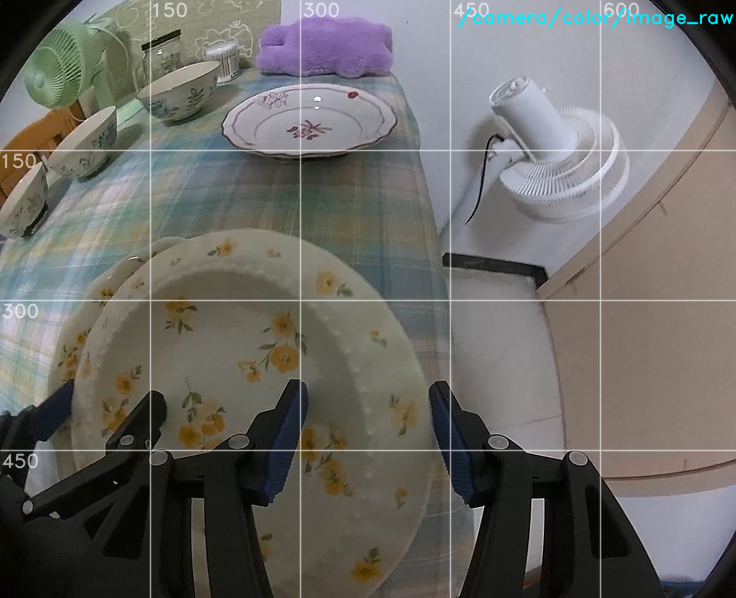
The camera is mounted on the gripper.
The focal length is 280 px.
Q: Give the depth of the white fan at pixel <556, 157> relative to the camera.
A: About 353 mm
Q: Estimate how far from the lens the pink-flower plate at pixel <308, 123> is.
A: About 259 mm
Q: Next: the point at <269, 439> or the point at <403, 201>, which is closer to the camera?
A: The point at <269, 439>
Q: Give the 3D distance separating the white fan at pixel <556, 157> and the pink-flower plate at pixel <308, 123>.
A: About 411 mm
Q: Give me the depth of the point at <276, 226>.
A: About 201 mm
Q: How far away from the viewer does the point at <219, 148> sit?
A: About 239 mm
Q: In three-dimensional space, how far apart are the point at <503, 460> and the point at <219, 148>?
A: About 344 mm
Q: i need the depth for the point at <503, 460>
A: About 67 mm
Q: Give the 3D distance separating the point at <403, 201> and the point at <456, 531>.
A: About 250 mm
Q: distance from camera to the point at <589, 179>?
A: About 300 mm
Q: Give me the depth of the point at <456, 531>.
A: About 129 mm
